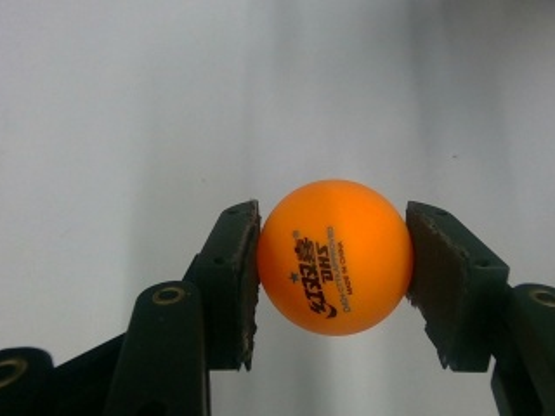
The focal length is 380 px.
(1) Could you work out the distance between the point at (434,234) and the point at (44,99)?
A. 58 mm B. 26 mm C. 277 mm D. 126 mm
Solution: C
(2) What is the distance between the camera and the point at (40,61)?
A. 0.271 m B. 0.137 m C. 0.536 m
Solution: A
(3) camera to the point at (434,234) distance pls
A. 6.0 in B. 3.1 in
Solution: B
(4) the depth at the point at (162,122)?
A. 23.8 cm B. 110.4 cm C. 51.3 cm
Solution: A
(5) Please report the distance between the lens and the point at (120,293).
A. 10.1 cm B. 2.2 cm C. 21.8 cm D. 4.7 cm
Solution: C
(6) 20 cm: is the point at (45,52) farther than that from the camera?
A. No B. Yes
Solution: B
